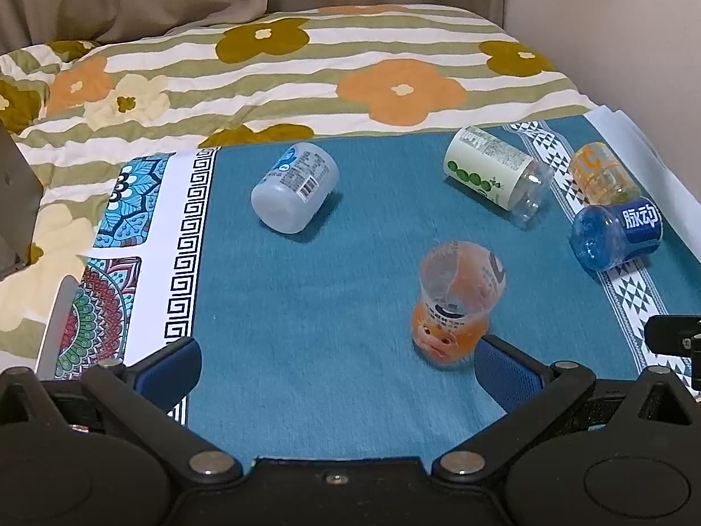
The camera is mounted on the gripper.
1. For reaching the teal cloth at <323, 304>, does the amber cup at <602, 175> go up or down in the picture?
(1) up
(2) down
2
2. which way should the blue cup at <616, 231> move sideways to be horizontally centered in the image? pick one please.
(1) right
(2) left
2
3. Say whether the orange cup at <454, 304> appears up or down from the amber cup at <602, 175> in the image.
(1) down
(2) up
1
4. Imagine someone sliding the blue cup at <616, 231> over to the teal cloth at <323, 304>. Right or left, in the image?
(1) left
(2) right
1
5. Does the grey-white cup at <294, 188> come in wider than 3 centimetres?
(1) No
(2) Yes
2
